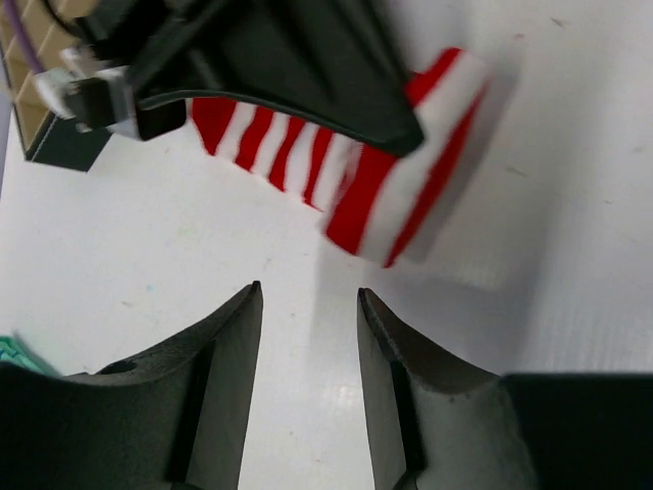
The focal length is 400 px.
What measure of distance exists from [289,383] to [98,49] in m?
0.180

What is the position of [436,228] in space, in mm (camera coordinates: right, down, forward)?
(50, -9, 179)

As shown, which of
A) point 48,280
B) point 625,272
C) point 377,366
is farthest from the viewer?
point 48,280

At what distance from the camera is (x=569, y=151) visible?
0.496ft

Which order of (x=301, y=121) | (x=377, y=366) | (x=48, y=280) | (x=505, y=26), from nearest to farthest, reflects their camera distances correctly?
(x=377, y=366) < (x=505, y=26) < (x=301, y=121) < (x=48, y=280)

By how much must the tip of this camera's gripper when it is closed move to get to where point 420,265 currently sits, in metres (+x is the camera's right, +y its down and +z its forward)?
(0.050, -0.009, 0.033)

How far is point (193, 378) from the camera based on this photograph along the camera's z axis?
74 mm

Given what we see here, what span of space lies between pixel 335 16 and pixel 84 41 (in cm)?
9.4

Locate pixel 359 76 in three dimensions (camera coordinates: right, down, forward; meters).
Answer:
(0.012, -0.060, 0.139)

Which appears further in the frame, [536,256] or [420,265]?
[420,265]

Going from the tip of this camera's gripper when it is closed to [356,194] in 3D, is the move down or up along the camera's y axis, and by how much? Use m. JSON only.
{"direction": "up", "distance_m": 0.038}

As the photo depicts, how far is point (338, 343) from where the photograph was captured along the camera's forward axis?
20.6 centimetres

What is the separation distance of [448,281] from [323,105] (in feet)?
0.298

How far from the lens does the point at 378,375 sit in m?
0.094

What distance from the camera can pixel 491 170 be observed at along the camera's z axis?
0.167 metres

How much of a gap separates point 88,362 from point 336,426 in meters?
0.260

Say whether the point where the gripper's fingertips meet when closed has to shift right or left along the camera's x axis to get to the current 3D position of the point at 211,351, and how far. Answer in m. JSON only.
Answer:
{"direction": "left", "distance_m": 0.019}

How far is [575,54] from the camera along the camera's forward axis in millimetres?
151

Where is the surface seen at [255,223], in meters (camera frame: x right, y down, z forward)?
(-0.042, -0.015, 0.242)

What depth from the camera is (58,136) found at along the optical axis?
0.320 m

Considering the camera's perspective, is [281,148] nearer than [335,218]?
No

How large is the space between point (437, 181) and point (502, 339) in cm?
6.9

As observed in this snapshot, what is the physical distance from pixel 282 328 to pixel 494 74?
6.47 inches

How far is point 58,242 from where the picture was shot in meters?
0.395

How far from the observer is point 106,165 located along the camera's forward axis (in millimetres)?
348

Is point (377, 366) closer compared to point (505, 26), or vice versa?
point (377, 366)

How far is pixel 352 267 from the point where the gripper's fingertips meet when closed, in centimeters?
5.8
